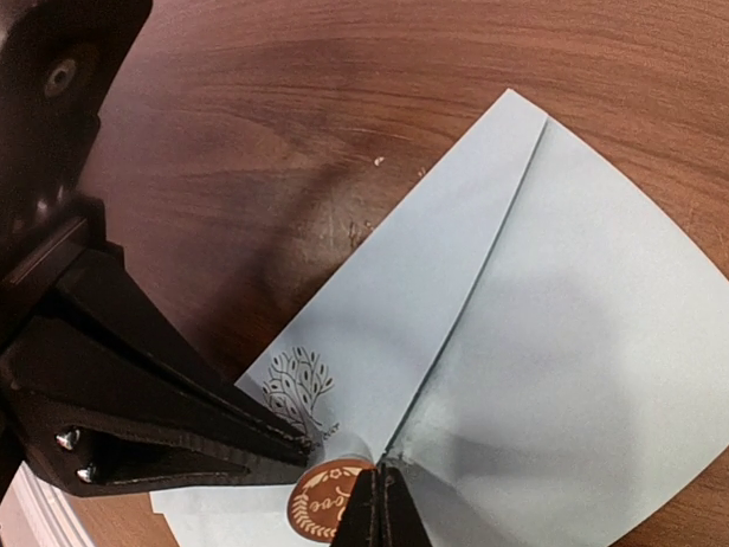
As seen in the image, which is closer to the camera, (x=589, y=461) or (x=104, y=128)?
(x=589, y=461)

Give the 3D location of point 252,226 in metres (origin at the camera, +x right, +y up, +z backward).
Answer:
(-0.042, 0.017, -0.145)

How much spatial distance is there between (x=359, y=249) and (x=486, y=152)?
0.155 feet

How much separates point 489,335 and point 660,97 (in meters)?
0.083

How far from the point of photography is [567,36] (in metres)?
0.098

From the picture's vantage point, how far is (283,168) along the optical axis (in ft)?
0.467

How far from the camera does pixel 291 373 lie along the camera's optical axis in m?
0.122

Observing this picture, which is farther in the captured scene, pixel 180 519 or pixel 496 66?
pixel 180 519

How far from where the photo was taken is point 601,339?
8.4 cm

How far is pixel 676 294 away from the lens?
7.7cm

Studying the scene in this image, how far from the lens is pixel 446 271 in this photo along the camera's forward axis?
105 mm

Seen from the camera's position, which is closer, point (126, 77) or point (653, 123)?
point (653, 123)

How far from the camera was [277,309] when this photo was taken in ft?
0.437

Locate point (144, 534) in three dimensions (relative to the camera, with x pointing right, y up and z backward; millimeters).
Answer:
(-117, -138, -160)

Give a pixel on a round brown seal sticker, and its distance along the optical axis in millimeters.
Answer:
(317, 501), 96 millimeters

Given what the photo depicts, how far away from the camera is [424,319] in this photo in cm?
10.6

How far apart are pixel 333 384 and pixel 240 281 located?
55 mm

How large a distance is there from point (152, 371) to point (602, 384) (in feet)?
0.354
